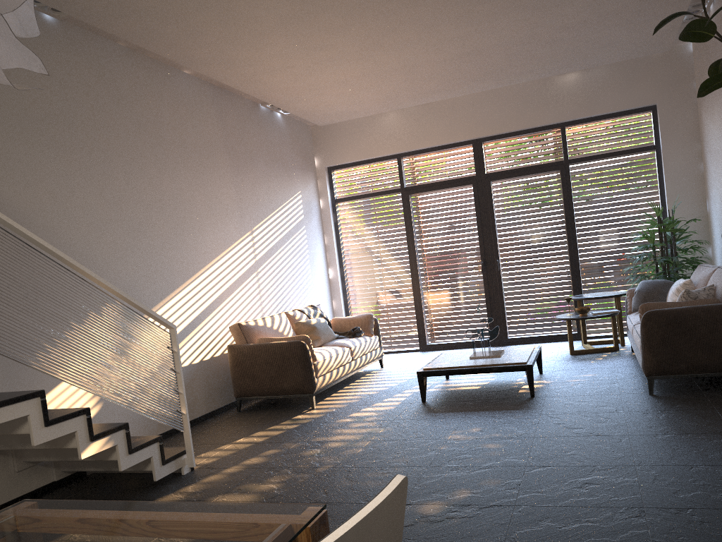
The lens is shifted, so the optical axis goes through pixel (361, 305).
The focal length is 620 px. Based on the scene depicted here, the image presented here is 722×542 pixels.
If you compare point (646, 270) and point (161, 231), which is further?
point (646, 270)

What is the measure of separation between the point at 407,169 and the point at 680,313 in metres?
5.05

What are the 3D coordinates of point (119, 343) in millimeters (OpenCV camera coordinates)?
(-1500, 235, 3877)

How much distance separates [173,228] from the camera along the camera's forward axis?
237 inches

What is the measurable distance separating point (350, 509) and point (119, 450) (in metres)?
1.53

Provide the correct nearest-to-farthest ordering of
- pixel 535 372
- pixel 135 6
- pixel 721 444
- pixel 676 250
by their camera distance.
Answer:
pixel 721 444, pixel 135 6, pixel 535 372, pixel 676 250

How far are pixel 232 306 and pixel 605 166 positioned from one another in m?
5.17

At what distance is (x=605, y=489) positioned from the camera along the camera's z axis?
324 centimetres

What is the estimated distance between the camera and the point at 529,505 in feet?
10.3

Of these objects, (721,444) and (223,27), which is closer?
(721,444)

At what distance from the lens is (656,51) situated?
289 inches

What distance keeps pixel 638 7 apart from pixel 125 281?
210 inches

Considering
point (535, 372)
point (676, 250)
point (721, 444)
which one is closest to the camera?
point (721, 444)

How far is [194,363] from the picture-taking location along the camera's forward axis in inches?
242

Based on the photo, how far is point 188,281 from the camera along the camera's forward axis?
6.18 meters

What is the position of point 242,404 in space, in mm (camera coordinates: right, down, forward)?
(-1285, 1080, 6792)

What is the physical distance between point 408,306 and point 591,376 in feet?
12.1

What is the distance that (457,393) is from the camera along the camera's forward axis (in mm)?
6014

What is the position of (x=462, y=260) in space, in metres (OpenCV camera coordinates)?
(1.46, -0.65, 8.98)

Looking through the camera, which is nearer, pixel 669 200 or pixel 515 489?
pixel 515 489

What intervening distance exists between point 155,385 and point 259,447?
112cm

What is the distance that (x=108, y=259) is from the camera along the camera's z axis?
5183mm

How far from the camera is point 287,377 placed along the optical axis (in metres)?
6.11
